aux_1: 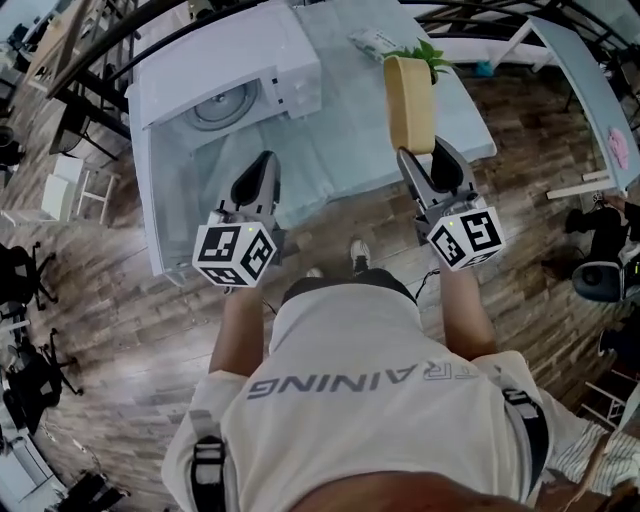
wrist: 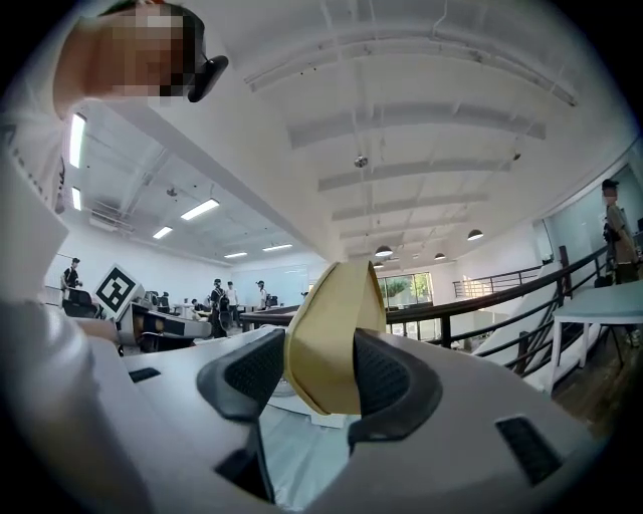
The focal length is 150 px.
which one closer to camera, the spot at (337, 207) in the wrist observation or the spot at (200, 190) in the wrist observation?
The spot at (200, 190) in the wrist observation
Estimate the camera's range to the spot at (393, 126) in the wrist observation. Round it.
6 ft
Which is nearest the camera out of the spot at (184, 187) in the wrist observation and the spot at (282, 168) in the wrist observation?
The spot at (282, 168) in the wrist observation
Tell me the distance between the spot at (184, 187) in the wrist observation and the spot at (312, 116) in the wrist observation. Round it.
11 ft
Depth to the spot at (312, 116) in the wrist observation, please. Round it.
6 ft
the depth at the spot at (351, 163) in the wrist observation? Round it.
10 ft
